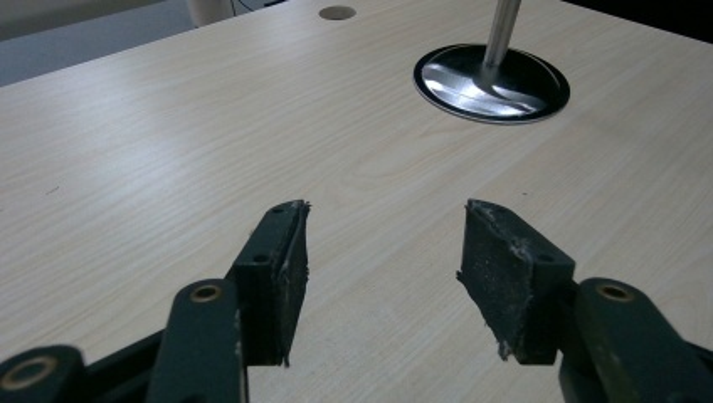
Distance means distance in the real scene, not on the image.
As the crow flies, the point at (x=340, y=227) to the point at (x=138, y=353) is 18.0 centimeters.
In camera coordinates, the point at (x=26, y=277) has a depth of 21.6 centimeters.
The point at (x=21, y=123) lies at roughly 31.8 centimeters from the camera.
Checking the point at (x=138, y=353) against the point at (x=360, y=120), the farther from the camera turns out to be the point at (x=360, y=120).
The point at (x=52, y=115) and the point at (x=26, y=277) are 18.4 centimeters apart.
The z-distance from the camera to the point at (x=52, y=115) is 32.7 centimeters.
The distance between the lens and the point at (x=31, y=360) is 5.6 centimeters.
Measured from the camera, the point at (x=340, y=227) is 24.2 centimeters away.
